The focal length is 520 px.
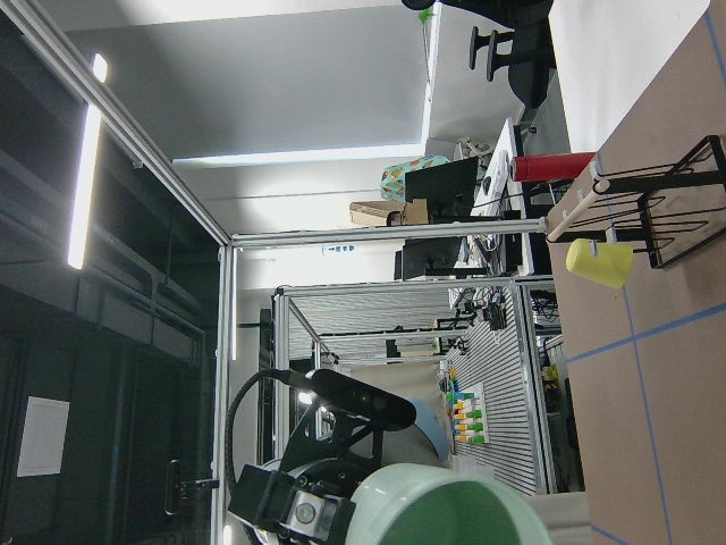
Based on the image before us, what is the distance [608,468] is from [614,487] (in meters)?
0.04

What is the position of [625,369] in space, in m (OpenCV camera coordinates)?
(0.527, 0.199, 1.050)

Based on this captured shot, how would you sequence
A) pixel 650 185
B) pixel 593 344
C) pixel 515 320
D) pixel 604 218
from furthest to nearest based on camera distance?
pixel 515 320 > pixel 593 344 > pixel 604 218 > pixel 650 185

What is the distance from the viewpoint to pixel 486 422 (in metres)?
2.71

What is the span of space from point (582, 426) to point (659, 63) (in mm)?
851

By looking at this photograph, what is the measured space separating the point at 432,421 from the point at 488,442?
7.805ft

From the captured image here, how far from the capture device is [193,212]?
1.26 meters

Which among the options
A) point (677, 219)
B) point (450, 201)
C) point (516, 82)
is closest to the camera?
point (677, 219)

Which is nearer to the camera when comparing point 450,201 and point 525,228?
point 525,228

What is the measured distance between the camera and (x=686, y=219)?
2.652 feet

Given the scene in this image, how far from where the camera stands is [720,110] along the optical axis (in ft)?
2.34

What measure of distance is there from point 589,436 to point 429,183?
1.34 m

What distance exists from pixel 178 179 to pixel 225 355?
539 millimetres

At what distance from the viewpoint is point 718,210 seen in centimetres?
72.1

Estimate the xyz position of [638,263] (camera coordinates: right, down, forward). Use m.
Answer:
(0.513, -0.012, 0.975)

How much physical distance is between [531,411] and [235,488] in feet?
5.88

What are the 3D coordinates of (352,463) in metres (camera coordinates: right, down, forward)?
(-0.008, 0.135, 0.367)

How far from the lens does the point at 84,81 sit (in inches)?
32.55

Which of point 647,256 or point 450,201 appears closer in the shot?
point 647,256

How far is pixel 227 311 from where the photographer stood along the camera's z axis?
152.4 cm

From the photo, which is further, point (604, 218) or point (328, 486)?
point (604, 218)

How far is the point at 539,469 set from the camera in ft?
6.11

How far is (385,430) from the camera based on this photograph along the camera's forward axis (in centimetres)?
44.3
